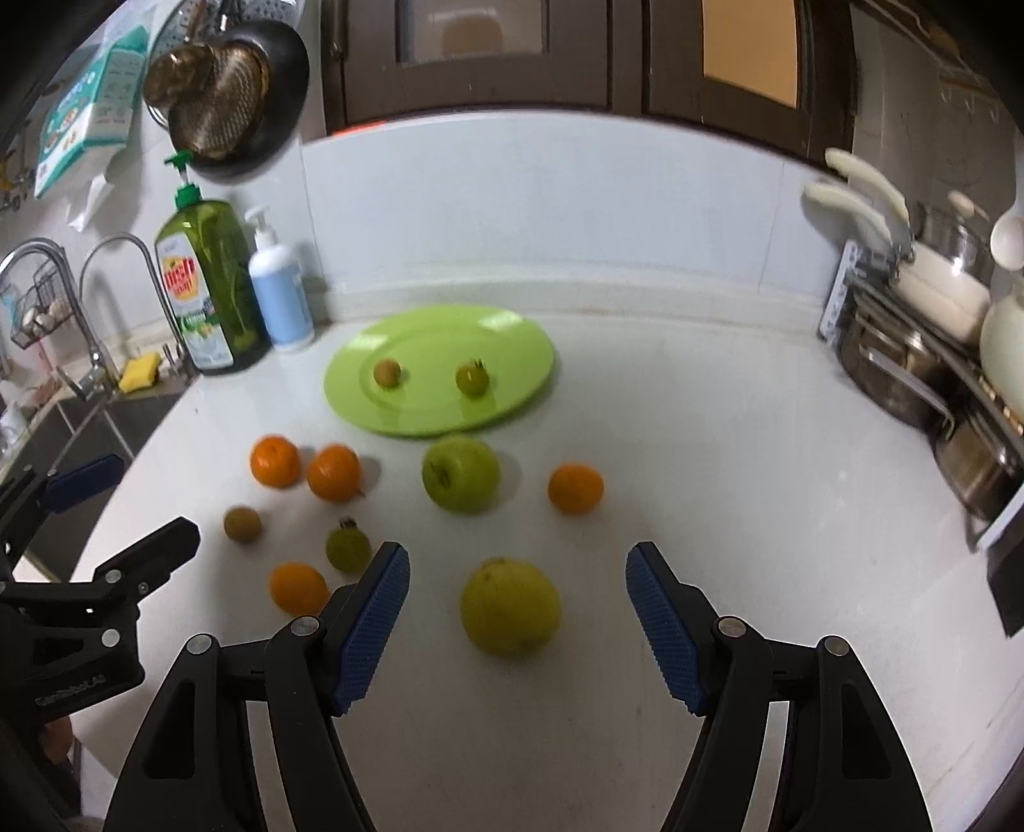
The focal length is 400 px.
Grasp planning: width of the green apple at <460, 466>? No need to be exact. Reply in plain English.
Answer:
The green apple at <460, 466> measures 2 in across.
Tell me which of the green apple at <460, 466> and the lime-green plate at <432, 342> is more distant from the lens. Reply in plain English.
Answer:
Measured from the camera, the farther of the green apple at <460, 466> and the lime-green plate at <432, 342> is the lime-green plate.
